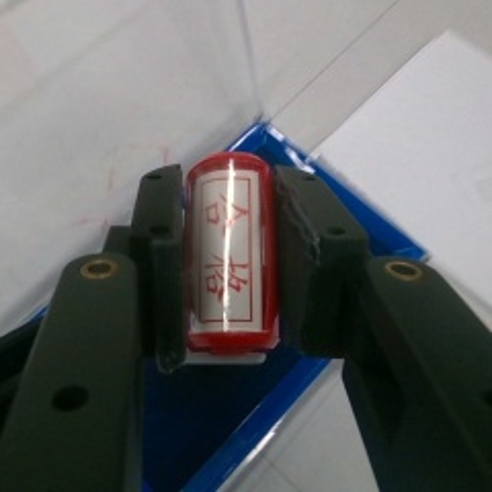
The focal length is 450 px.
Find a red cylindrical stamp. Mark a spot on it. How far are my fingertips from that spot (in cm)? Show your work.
Where the fingertips would meet: at (216, 226), depth ≈ 10.8 cm
Red cylindrical stamp: at (230, 296), depth ≈ 10.0 cm
Forward = object depth − fingertip depth = 10.0 − 10.8 = -0.8 cm
Right of the fingertips ≈ 0.3 cm
Down from the fingertips ≈ 1.6 cm
Distance = √(forward² + right² + down²) = √((-0.8)² + 0.3² + 1.6²) = 1.8 cm
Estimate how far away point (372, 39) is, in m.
0.217
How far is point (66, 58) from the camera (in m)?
0.215
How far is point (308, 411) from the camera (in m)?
0.158
